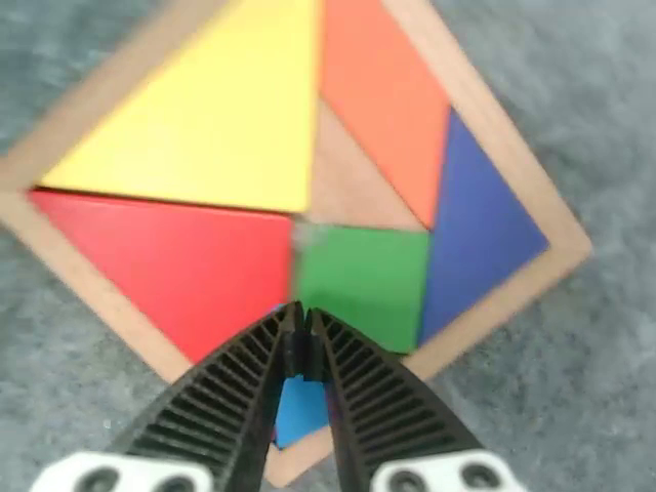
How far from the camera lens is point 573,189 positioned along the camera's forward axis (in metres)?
0.145

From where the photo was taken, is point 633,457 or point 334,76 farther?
point 633,457

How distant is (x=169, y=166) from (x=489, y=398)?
126 millimetres

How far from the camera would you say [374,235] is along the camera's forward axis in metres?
0.138

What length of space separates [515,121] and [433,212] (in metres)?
0.037

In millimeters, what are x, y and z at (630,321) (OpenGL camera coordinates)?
(102, -27, -155)

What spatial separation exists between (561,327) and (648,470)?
70 millimetres

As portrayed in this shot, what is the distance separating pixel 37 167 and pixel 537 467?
0.614ft

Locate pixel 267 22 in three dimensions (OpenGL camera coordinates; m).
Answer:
(-0.015, 0.059, -0.127)

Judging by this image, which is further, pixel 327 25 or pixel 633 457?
pixel 633 457

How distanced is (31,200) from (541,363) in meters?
0.165

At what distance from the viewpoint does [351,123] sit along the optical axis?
0.436ft

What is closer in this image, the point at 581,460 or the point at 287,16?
the point at 287,16

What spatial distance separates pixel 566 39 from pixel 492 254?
6.6 centimetres

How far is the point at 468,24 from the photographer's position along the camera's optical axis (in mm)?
133

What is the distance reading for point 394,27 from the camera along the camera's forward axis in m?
0.129

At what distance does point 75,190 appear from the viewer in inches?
5.23

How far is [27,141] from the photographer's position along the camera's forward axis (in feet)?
0.423

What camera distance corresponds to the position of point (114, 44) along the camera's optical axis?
0.129 metres

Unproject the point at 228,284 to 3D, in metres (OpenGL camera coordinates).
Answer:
(-0.028, -0.013, -0.138)

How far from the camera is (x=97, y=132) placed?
12.9 cm
